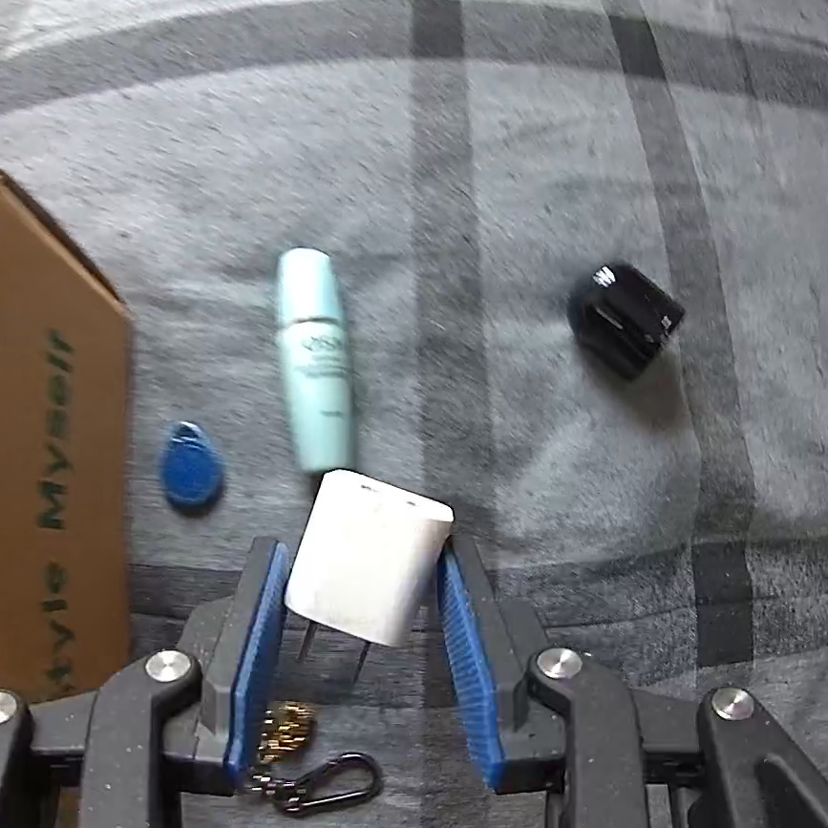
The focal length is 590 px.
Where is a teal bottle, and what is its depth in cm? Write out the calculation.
Position in the image: (318, 360)
Edges: (279, 365), (347, 356)
Apparent size = √((347 − 279)² + (365 − 356)²) = 69 px
Real size ≈ 2.5 cm
Distance = focal length × real size / apparent size = 590 × 2.5 / 69 = 21.4 cm
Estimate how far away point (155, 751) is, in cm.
6.1
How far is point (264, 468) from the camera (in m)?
0.23
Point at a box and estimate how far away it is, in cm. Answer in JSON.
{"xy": [31, 408], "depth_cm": 15.9}
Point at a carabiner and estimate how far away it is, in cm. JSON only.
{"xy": [321, 774], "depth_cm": 19.7}
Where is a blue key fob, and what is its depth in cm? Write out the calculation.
Position in the image: (192, 469)
Edges: (191, 422), (191, 516)
Apparent size = 516 − 422 = 94 px
Real size ≈ 3.7 cm
Distance = focal length × real size / apparent size = 590 × 3.7 / 94 = 23.2 cm
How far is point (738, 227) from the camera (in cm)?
23.5
